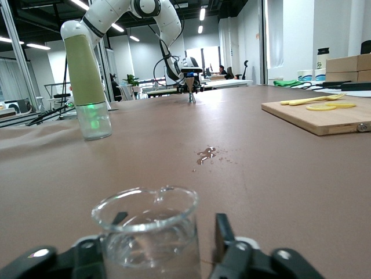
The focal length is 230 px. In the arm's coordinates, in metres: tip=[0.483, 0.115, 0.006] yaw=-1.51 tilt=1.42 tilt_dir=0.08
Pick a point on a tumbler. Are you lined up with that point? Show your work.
Tumbler: pixel (147, 229)
Where the gripper would land, going straight down: (172, 222)
Offset right in the picture ≈ -0.015 m
Offset up in the picture ≈ -0.015 m
Picture right, in the arm's axes = (cos(yaw), sin(yaw)) = (cos(-1.51), sin(-1.51)) = (0.061, -0.998)
Picture up, in the arm's axes = (-sin(yaw), cos(yaw)) = (0.998, 0.061)
Move = offset right · picture right + offset up · picture up = -0.015 · (0.061, -0.998) + (-0.015) · (0.998, 0.061) = (-0.016, 0.014) m
Goal = tip + move = (0.483, 0.115) + (-0.016, 0.014) = (0.467, 0.129) m
Distance to move = √((-0.016)² + 0.014²) = 0.021 m
Lined up (within 0.02 m)? 0.021 ≥ 0.02, so no
